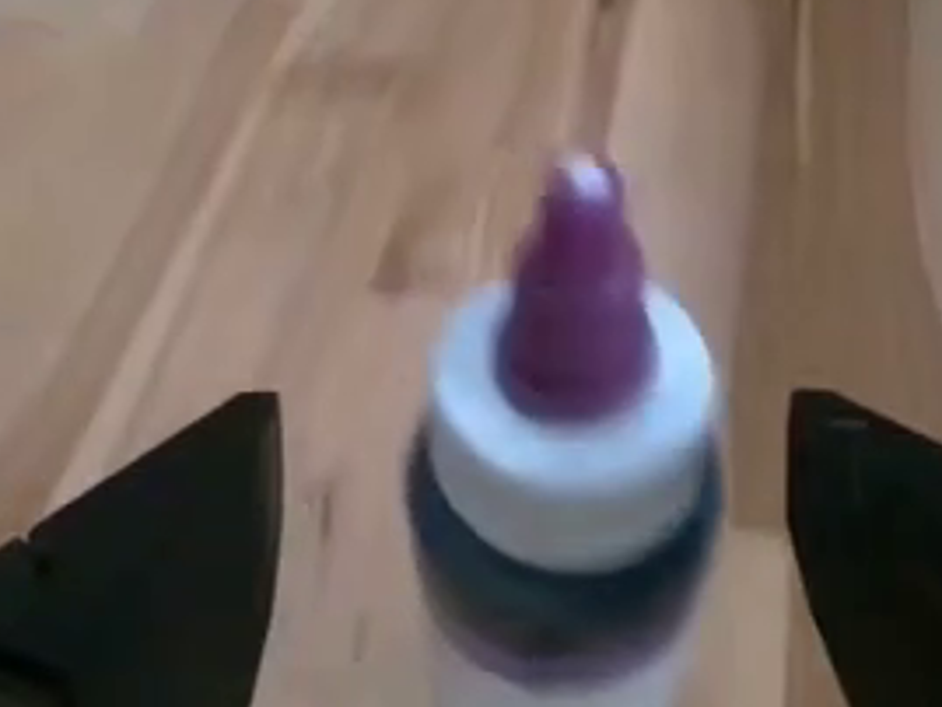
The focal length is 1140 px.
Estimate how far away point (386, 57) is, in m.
0.288
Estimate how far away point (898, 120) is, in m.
0.263
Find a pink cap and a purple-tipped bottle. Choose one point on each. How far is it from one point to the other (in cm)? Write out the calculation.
Pink cap: at (579, 330), depth ~ 9.8 cm
Purple-tipped bottle: at (565, 477), depth ~ 10.3 cm
Offset in the image plane ~ 1.4 cm
Depth offset = 10.3 - 9.8 = 0.5 cm
Total distance = sqrt(offset in the image plane**2 + depth offset**2) = sqrt(1.4**2 + 0.5**2) = 1.5 cm
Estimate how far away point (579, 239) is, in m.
0.093
